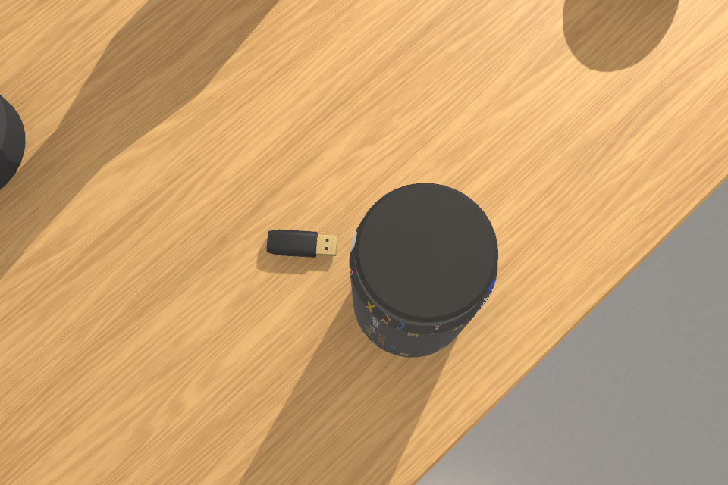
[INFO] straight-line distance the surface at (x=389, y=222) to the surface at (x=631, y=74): 9.7 in
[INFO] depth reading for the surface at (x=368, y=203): 19.2 in
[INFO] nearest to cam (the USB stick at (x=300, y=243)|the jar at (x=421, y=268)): the jar
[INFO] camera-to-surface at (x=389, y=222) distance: 13.8 in
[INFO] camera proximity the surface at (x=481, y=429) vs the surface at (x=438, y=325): the surface at (x=438, y=325)
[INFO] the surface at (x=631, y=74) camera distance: 20.0 in
